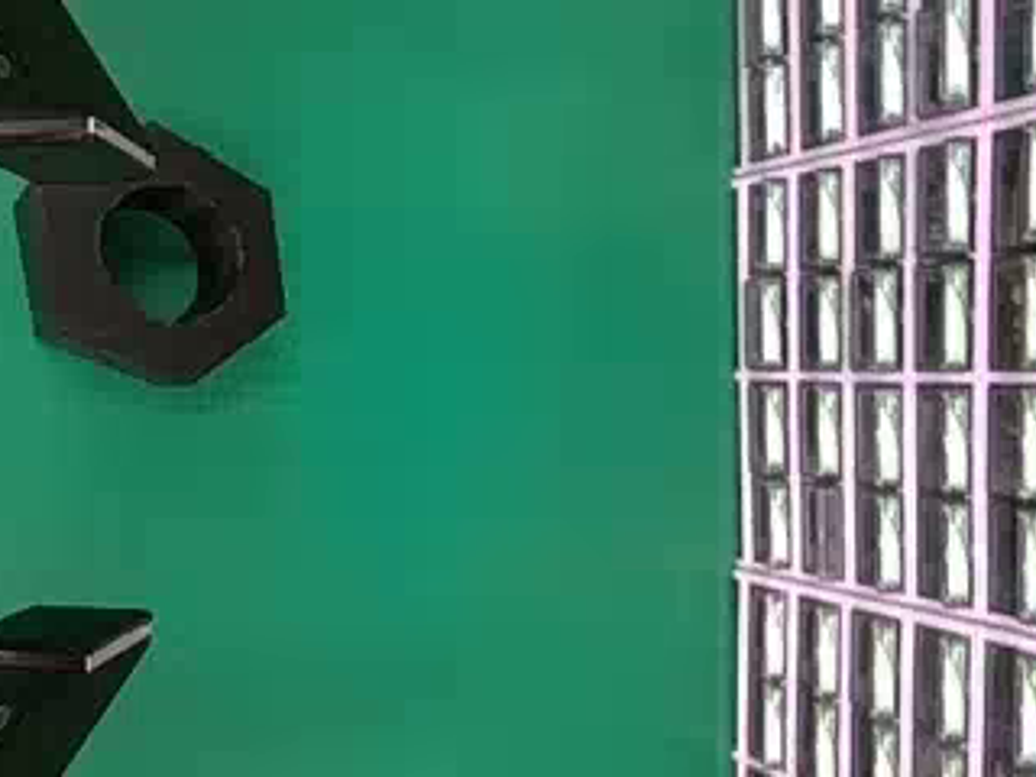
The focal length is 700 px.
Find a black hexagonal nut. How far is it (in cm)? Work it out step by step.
Pixel: (195, 192)
Opposite edges: (26, 277), (275, 239)
Apparent size = sqrt((275 - 26)^2 + (277 - 239)^2) = 252 px
Actual size ≈ 8.8 cm
Distance = focal length * actual size / apparent size = 700 * 8.8 / 252 = 24.4 cm
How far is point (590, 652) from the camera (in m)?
0.49
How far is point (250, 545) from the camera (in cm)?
33.4
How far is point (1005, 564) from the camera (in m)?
0.45
